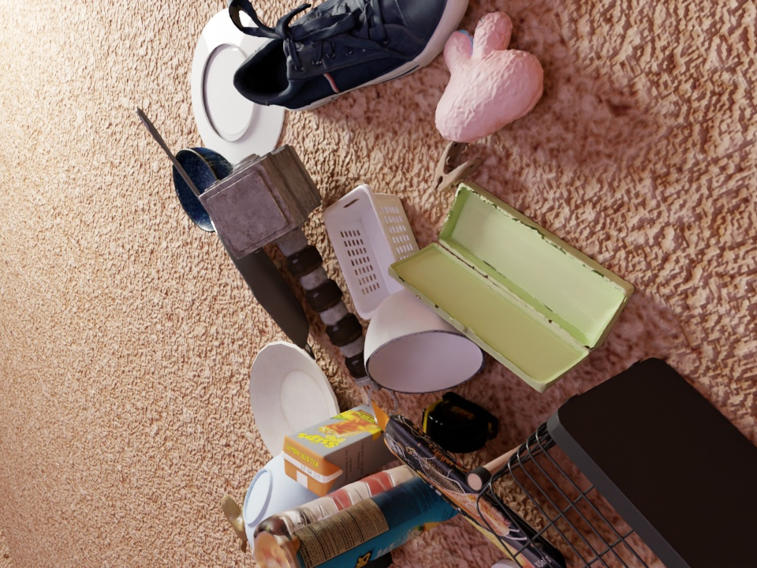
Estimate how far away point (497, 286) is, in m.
0.616
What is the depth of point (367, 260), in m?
0.741
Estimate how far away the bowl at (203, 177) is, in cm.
96.0
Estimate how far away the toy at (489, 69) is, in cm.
63.1
